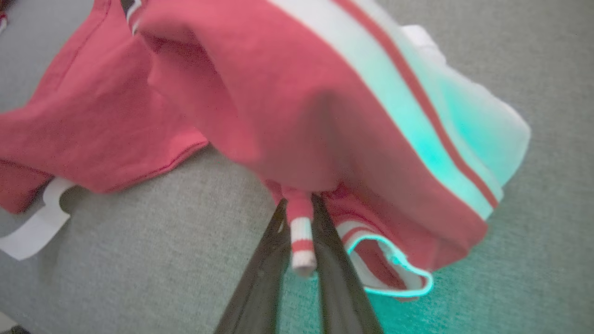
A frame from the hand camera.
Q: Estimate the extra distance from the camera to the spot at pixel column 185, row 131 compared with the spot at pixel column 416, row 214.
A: It's 54mm deeper.
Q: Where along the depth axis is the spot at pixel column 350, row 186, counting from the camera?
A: 88mm.
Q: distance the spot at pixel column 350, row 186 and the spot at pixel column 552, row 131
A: About 126mm.
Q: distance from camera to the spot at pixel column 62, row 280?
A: Depth: 131mm.
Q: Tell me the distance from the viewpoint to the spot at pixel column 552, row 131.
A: Around 117mm.
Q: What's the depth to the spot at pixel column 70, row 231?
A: Somewhere near 136mm.
